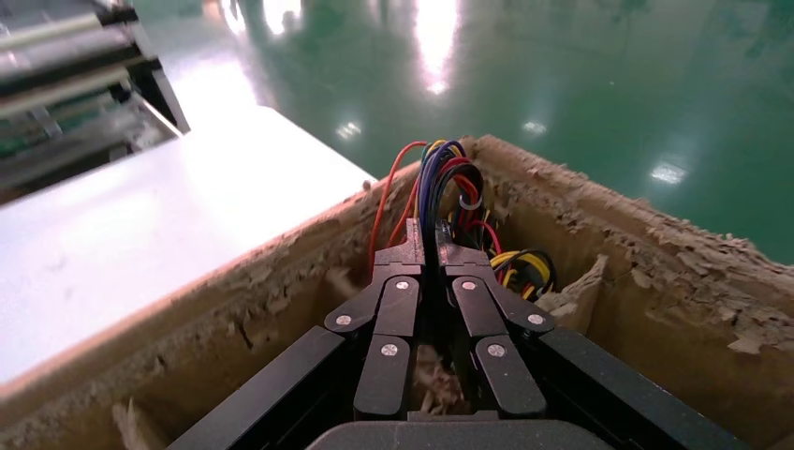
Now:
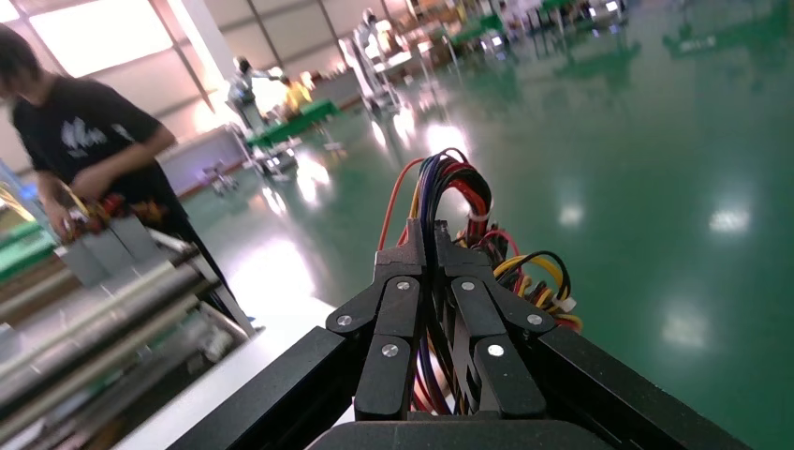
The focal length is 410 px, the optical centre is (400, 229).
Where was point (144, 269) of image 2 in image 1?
[58, 15]
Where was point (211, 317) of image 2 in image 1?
[142, 111]
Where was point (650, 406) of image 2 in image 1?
on the gripper
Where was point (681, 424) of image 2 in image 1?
on the gripper
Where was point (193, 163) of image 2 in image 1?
out of view
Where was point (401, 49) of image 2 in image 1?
out of view
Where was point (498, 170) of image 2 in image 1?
[485, 54]
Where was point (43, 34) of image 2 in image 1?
out of view
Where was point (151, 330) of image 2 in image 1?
[63, 94]
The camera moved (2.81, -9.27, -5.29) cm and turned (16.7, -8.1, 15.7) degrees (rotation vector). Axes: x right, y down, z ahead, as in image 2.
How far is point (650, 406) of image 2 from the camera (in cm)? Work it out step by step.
In image 1: it moves with the camera, so can't triangulate
Depth by eye ≈ 7.3 cm
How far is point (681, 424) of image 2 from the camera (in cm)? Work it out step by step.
In image 1: it moves with the camera, so can't triangulate
Depth by eye ≈ 7.0 cm
